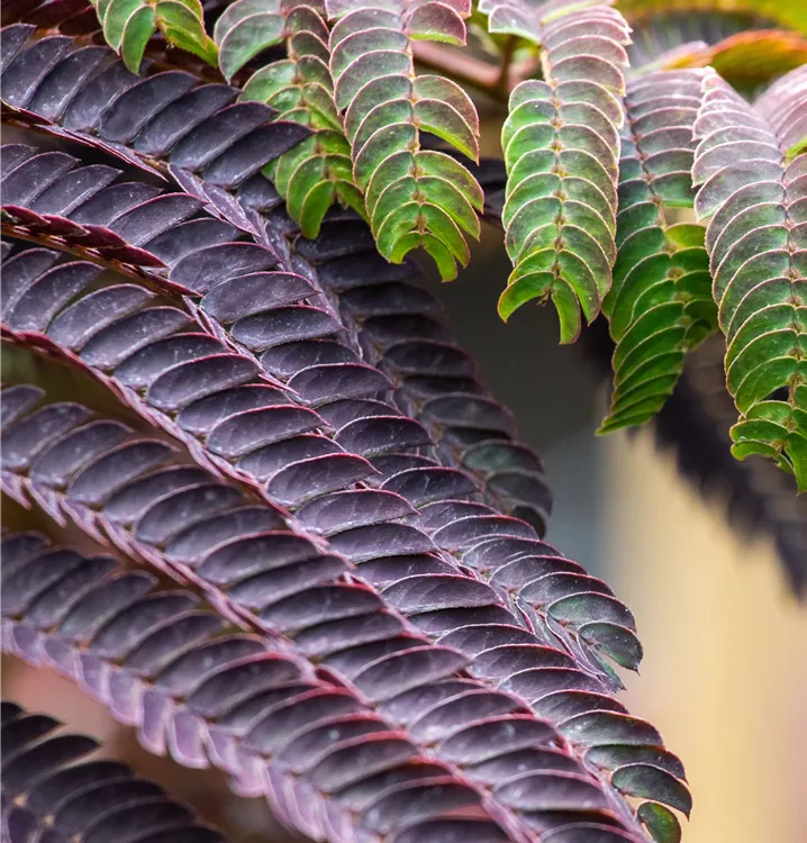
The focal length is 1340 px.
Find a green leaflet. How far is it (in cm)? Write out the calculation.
Pixel: (655, 252)
Endpoints: (645, 420), (665, 73)
Apparent size = sqrt((665 - 645)^2 + (420 - 73)^2) = 348 px
Actual size: about 6.0 cm
Depth = focal length * actual size / apparent size = 1340 * 6.0 / 348 = 23.1 cm
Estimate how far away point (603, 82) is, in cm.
22.5
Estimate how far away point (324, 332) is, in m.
0.213
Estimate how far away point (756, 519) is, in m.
0.294
